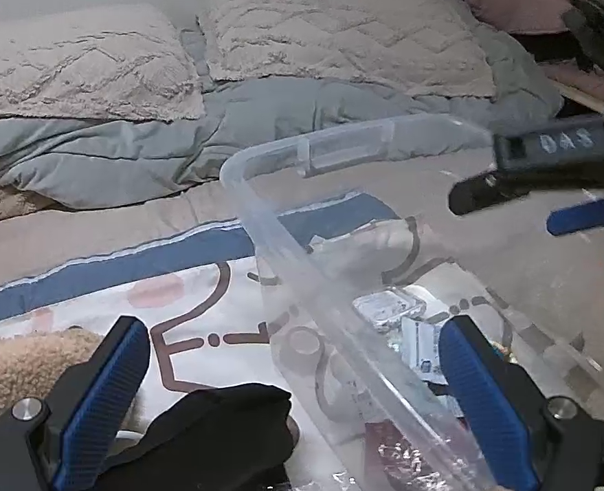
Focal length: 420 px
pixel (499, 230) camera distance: 40.8 cm
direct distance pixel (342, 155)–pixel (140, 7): 66.0 cm
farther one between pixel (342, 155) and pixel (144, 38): pixel (144, 38)
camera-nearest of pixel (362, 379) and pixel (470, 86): pixel (362, 379)
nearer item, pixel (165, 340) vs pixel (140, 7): pixel (165, 340)
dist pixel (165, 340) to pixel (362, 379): 26.9 cm
